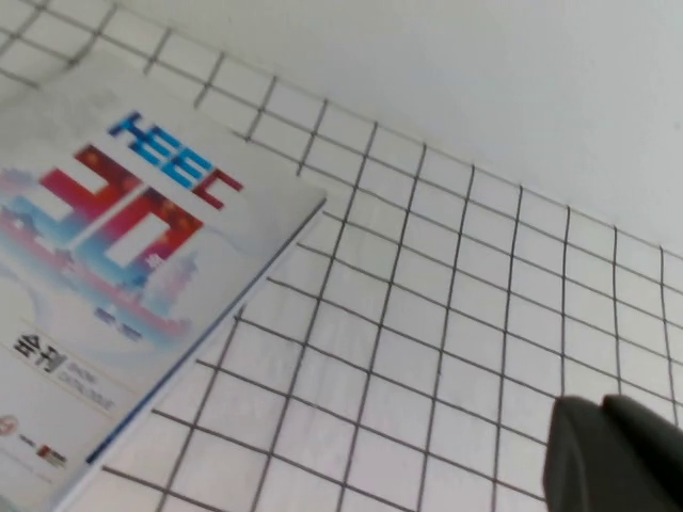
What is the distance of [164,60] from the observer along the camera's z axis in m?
0.516

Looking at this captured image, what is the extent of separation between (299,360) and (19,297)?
169 millimetres

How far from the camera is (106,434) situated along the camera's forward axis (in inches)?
13.75

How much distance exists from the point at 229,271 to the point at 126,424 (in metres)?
0.121

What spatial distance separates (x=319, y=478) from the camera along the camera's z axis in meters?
0.382

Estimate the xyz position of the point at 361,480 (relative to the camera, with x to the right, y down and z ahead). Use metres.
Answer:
(0.013, 0.126, 0.390)

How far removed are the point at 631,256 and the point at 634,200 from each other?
0.051m

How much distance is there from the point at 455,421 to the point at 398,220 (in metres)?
0.165

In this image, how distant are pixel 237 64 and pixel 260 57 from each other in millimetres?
20

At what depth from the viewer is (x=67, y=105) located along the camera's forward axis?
0.459m

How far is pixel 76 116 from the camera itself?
45.6 cm

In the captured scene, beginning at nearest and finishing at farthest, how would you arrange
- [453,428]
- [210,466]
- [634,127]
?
[210,466] < [453,428] < [634,127]

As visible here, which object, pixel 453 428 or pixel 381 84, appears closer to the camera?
pixel 453 428

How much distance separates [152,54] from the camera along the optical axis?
0.514m

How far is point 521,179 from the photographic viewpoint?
0.579 m

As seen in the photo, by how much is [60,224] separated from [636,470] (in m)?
0.389

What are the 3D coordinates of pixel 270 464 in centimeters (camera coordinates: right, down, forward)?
(-4.0, 11.3, 37.8)

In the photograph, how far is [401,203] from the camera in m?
0.524

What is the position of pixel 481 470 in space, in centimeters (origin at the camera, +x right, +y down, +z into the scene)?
(9.2, 12.9, 41.9)

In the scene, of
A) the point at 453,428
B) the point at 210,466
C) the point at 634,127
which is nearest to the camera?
the point at 210,466

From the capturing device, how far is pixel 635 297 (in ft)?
1.819

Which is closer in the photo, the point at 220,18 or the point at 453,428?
the point at 453,428

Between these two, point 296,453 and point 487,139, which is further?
point 487,139
